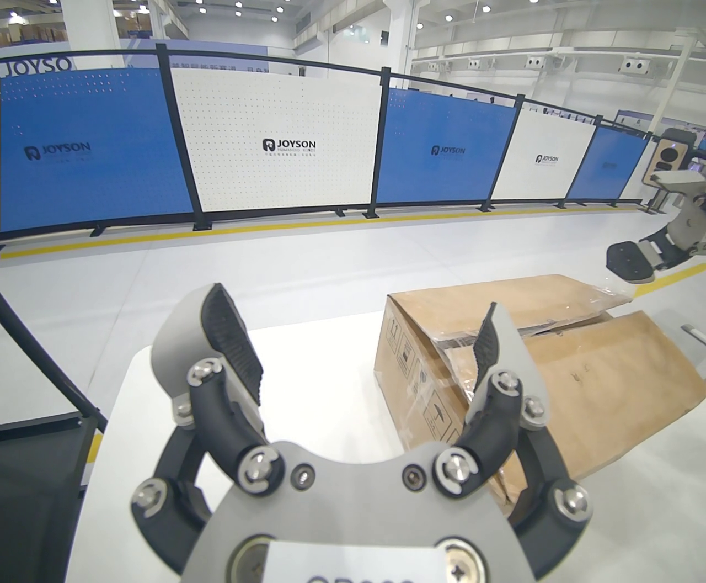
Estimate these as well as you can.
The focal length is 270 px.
Estimate the camera's range to point (469, 269). (Unit: meters) A rough figure will do. Leave out the unit. Answer: 2.0
I'd like the distance from the camera to point (322, 220). (Unit: meters) A rough figure will do. Leave out the unit. Answer: 2.5
So how far away from us is point (531, 205) in this picture in meters? A rough figure will do. Leave out the unit. Answer: 3.4
In this picture, how far from the camera is point (578, 275) in meters? A rough figure will do. Leave out the unit. Answer: 2.1
